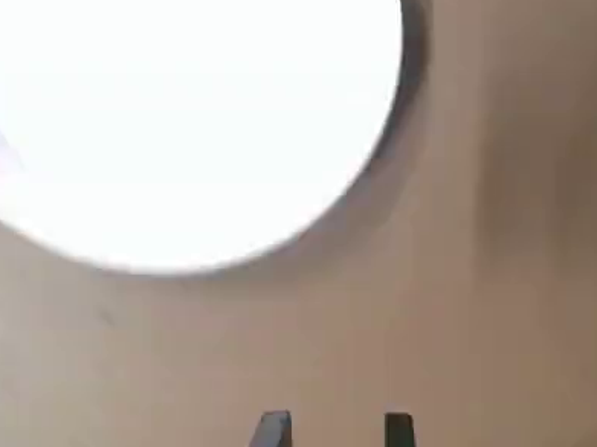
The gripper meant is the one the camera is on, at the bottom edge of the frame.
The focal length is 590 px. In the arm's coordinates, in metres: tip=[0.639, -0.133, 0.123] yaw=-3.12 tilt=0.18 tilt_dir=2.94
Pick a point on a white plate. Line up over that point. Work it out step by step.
White plate: pixel (179, 48)
Spot straight below the gripper: (309, 315)
Gap right in the image ≈ -0.050 m
Gap up in the image ≈ 0.117 m
Image right, in the arm's axes = (cos(yaw), sin(yaw)) = (cos(-3.12), sin(-3.12)) = (-1.000, -0.022)
Image up, in the arm's axes = (-sin(yaw), cos(yaw)) = (0.022, -1.000)
Move = gap right × image right + gap up × image up = -0.050 × (-1.000, -0.022) + 0.117 × (0.022, -1.000) = (0.053, -0.116) m
Target = tip + move = (0.639, -0.133) + (0.053, -0.116) = (0.692, -0.249) m
Distance to move = √(0.053² + (-0.116)²) = 0.128 m
Lined up already (within 0.02 m)? 0.128 ≥ 0.02, so no
